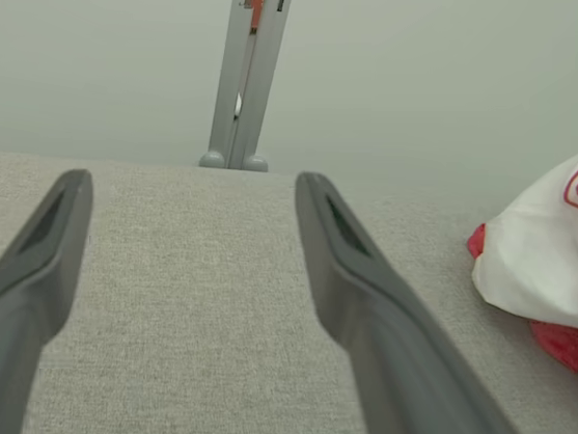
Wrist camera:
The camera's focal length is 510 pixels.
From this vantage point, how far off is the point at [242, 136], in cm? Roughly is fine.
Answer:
79cm
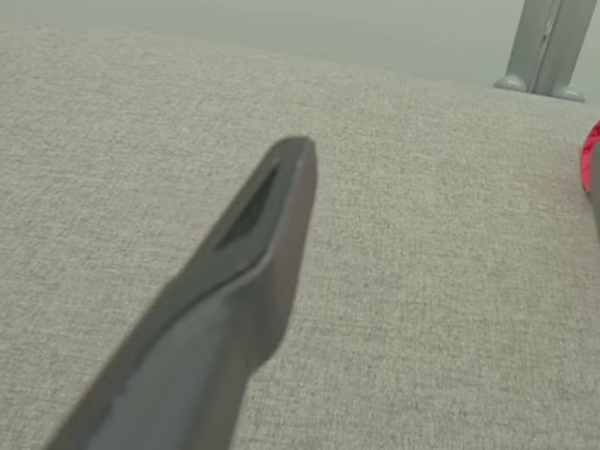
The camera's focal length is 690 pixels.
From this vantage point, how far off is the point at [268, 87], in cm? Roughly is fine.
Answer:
40cm
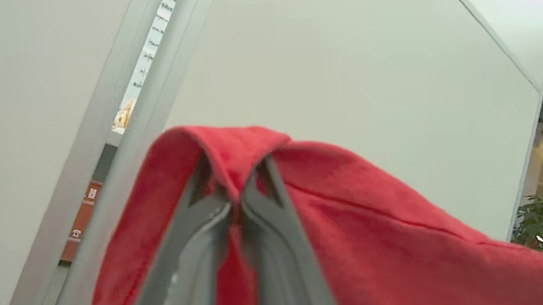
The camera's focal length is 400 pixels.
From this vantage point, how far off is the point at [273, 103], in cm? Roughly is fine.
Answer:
54cm
